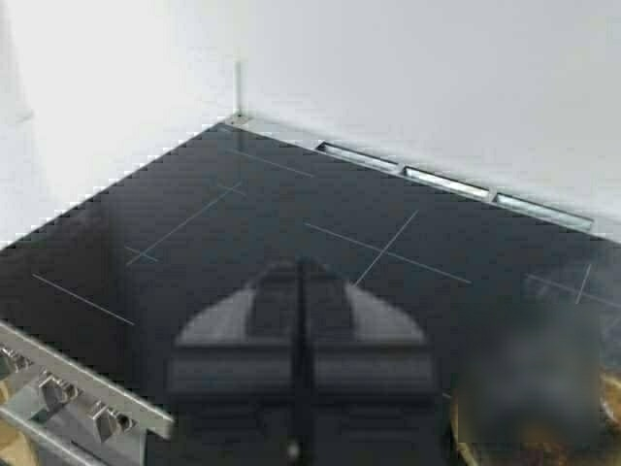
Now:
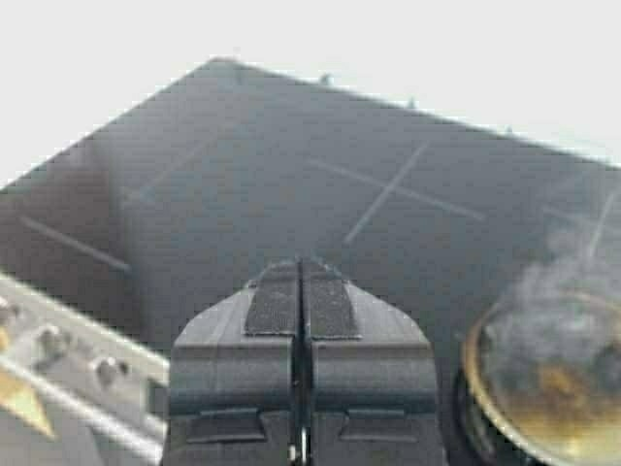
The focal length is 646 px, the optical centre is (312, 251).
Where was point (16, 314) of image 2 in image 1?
[20, 368]
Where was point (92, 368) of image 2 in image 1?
[93, 421]
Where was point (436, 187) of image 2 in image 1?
[427, 253]
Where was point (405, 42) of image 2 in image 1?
[399, 115]
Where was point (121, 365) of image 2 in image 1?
[122, 419]
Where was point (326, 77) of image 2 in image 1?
[324, 146]
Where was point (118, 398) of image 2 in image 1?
[116, 452]
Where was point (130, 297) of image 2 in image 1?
[132, 353]
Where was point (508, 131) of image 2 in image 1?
[500, 201]
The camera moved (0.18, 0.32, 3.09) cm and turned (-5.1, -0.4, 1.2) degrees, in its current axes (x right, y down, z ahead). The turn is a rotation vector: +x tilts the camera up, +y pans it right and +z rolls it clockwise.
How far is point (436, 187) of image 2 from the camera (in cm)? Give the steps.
Match in image 1: (427, 253)
Lens distortion: small
Without the rotation = (427, 253) rotated by (5.1, 0.4, -1.2) degrees = (432, 193)
Shift in y = 193 - 187 = 6 px, too small to triangulate
Depth by eye ≈ 74.4 cm
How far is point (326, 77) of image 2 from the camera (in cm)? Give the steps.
Match in image 1: (324, 146)
Lens distortion: small
Without the rotation = (324, 146) rotated by (5.1, 0.4, -1.2) degrees = (326, 86)
Shift in y = 86 - 77 = 9 px, too small to triangulate
Depth by eye ≈ 93.0 cm
